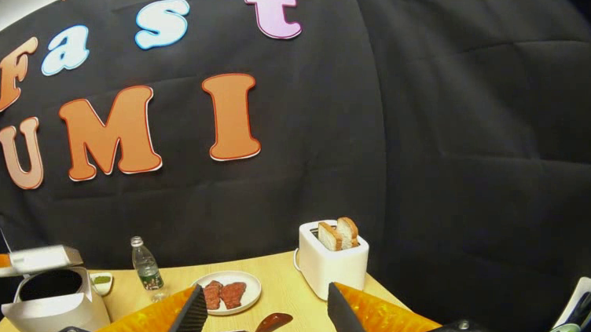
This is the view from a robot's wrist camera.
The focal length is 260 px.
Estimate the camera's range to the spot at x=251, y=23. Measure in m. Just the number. 0.720
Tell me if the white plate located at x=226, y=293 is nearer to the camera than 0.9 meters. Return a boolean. true
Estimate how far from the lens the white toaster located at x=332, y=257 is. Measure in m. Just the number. 0.482
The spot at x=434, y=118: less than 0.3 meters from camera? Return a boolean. false
